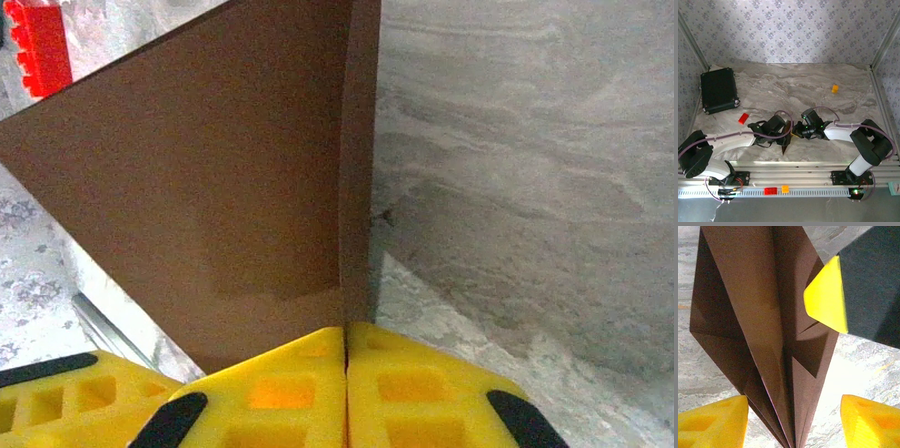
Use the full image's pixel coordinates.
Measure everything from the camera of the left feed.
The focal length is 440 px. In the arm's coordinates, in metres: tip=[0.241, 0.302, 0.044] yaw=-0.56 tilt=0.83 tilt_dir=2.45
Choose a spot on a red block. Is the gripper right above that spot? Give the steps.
Red block: pixel (36, 37)
Spot straight below the gripper: (427, 294)
Error right in the image ≈ -0.277 m
Error up in the image ≈ 0.065 m
Image right, in the arm's axes = (cos(yaw), sin(yaw)) = (cos(-0.56), sin(-0.56)) = (0.847, -0.531)
Image up, in the arm's axes = (-sin(yaw), cos(yaw)) = (0.531, 0.847)
Move = error right · image right + error up · image up = -0.277 · (0.847, -0.531) + 0.065 · (0.531, 0.847) = (-0.200, 0.202) m
Target = tip + move = (0.241, 0.302) + (-0.200, 0.202) = (0.041, 0.504) m
Length of the move = √((-0.200)² + 0.202²) = 0.284 m
Lined up (within 0.02 m)? 0.284 ≥ 0.02, so no
